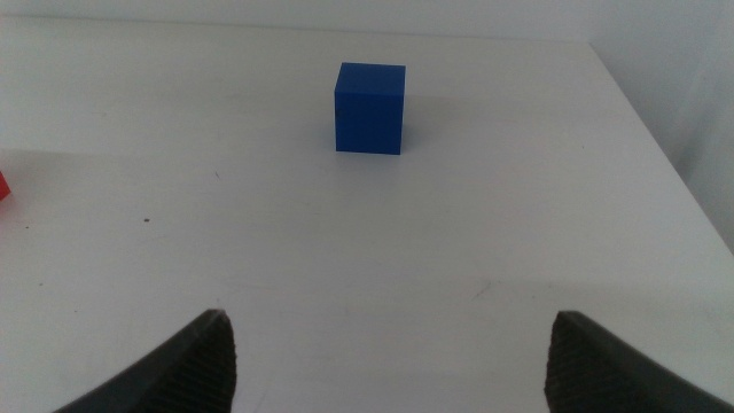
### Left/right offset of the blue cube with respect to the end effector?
left 0.6 cm

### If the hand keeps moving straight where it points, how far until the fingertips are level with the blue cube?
28.5 cm

